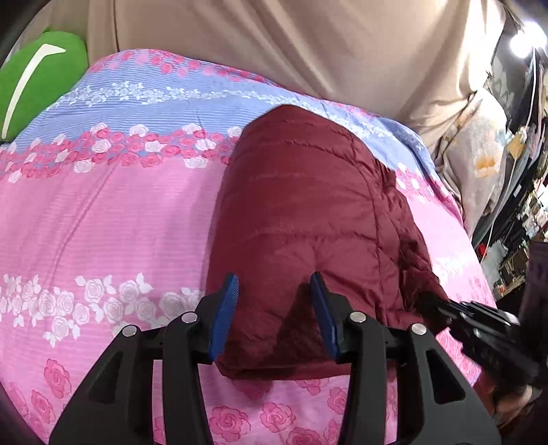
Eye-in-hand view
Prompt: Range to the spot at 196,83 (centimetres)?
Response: 44 centimetres

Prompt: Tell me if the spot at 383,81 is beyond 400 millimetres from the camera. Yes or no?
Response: yes

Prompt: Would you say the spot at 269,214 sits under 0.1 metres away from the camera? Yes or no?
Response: no

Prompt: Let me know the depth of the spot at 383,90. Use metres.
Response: 0.58 metres

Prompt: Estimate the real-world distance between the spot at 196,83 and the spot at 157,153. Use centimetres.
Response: 29 centimetres

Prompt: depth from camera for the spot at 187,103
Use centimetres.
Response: 40 centimetres

